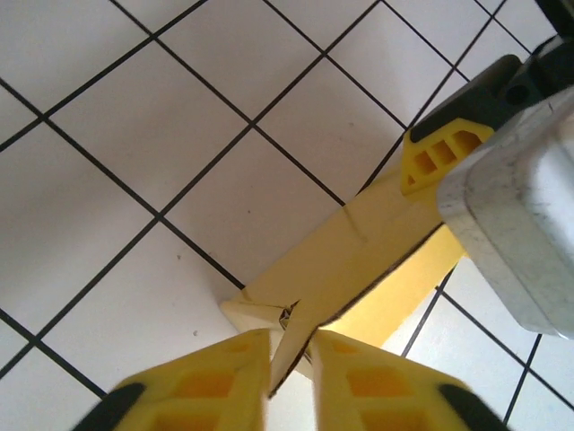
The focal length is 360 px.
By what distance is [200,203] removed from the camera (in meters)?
0.249

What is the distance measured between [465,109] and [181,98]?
0.204 meters

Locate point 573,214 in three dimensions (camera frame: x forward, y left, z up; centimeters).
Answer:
(5.8, -4.7, 0.1)

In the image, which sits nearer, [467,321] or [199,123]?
[199,123]

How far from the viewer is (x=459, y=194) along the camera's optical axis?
0.231 feet

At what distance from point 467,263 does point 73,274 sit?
29.8cm

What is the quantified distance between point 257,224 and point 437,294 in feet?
0.511

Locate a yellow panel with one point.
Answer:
(359, 260)

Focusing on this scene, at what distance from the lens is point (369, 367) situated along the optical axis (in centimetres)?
7.1

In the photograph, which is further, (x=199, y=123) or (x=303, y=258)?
(x=199, y=123)

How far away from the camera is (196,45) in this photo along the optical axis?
10.93 inches

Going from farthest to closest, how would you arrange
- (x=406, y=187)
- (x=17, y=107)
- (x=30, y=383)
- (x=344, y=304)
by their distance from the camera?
1. (x=17, y=107)
2. (x=30, y=383)
3. (x=406, y=187)
4. (x=344, y=304)

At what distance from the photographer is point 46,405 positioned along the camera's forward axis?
0.648 ft

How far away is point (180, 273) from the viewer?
0.235m

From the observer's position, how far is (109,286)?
221 mm

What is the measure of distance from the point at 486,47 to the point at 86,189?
16.03 inches

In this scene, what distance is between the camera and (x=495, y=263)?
2.85 inches

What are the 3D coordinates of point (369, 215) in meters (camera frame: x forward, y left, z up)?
(0.193, -0.045, 0.001)
